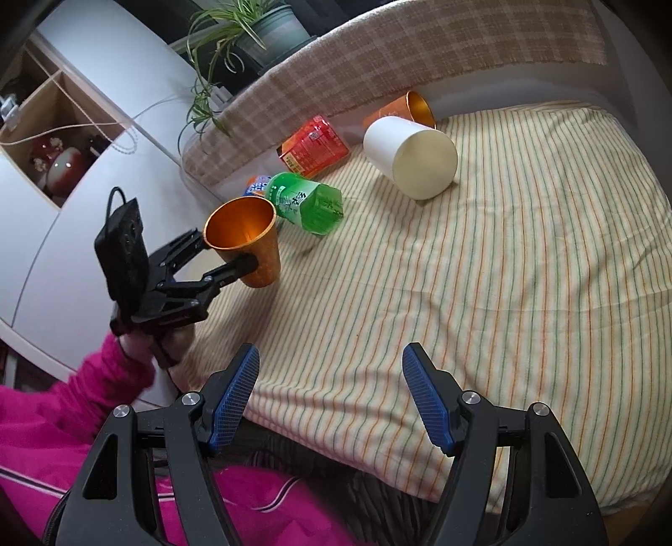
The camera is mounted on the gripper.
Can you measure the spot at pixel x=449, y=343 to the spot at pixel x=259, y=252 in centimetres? 17.3cm
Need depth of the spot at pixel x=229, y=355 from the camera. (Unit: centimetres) 28.9cm
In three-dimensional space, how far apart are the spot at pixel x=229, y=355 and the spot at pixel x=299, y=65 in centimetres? 42.6cm
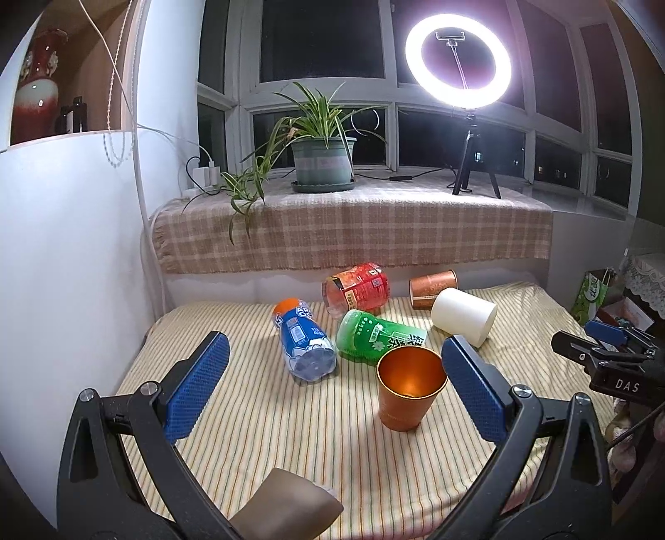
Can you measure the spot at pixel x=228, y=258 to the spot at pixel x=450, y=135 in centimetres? 118.1cm
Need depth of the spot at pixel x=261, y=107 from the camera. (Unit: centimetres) 96.6cm
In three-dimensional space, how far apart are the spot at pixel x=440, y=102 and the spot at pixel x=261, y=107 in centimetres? 83.9cm
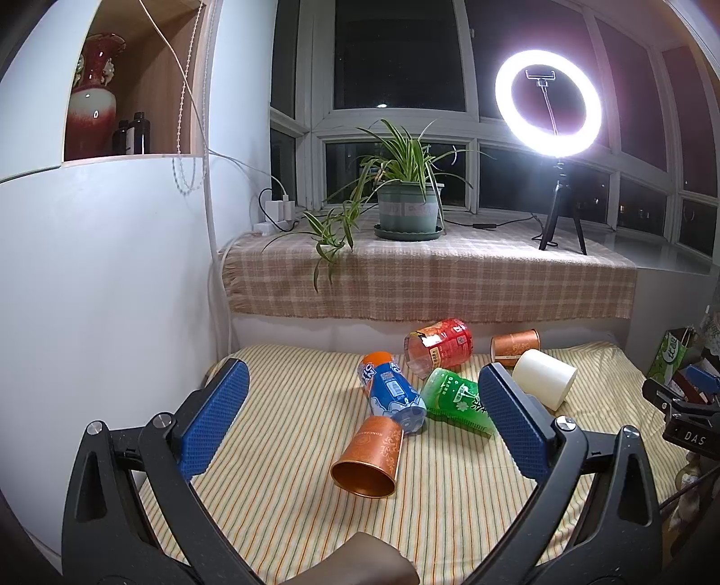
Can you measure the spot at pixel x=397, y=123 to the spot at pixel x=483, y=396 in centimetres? 116.4cm
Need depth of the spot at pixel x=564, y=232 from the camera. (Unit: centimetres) 68.2cm
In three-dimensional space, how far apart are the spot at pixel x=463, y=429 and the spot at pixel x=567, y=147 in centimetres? 58.3cm
